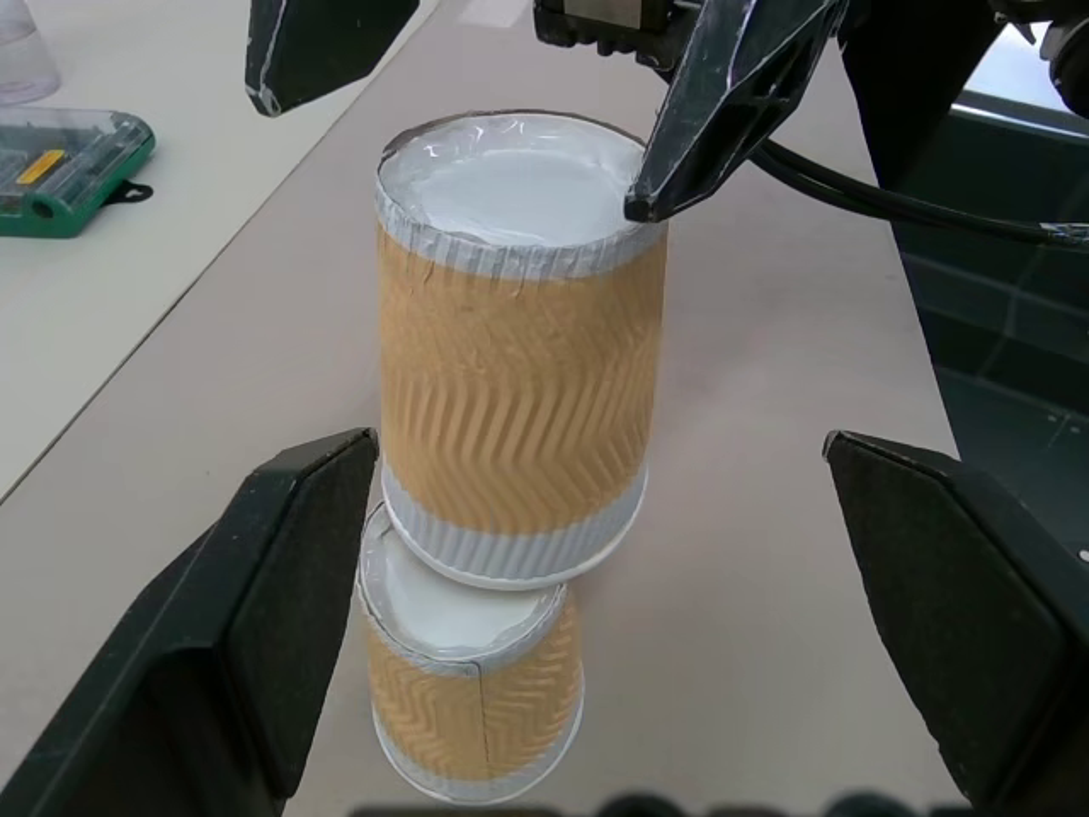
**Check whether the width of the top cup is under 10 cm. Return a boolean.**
True

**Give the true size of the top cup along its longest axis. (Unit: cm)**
9.8 cm.

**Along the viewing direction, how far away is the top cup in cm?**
10.7 cm.

